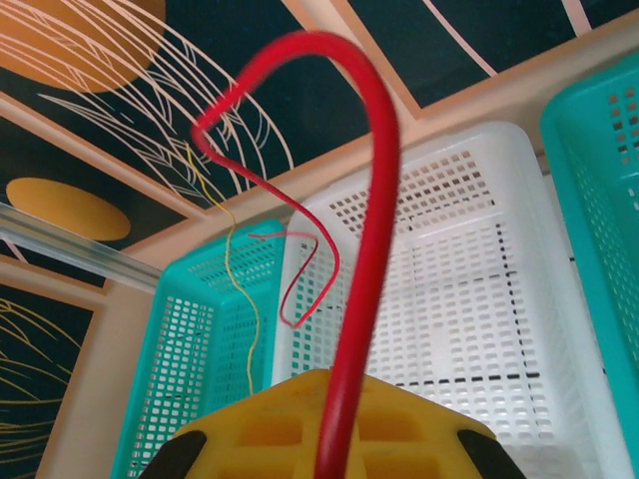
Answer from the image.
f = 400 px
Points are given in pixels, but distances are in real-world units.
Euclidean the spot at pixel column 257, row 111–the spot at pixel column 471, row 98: 8.6 inches
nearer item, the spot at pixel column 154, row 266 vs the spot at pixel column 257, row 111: the spot at pixel column 257, row 111
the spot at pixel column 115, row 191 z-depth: 22.4 inches
